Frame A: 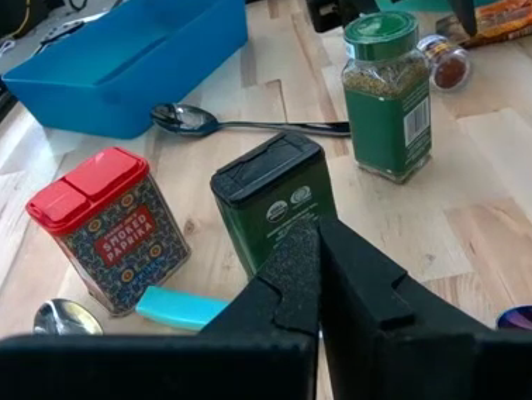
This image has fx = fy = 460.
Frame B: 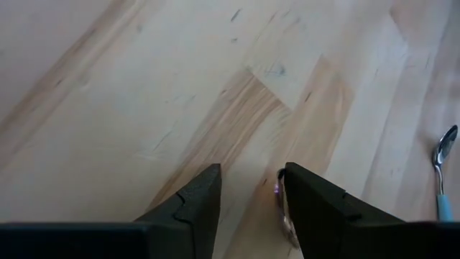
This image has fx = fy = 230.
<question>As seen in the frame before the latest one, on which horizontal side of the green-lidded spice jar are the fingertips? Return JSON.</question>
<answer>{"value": "left"}</answer>
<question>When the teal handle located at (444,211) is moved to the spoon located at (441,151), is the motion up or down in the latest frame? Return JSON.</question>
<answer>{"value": "up"}</answer>
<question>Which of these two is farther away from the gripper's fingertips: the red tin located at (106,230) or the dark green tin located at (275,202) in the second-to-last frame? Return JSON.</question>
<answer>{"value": "red tin"}</answer>
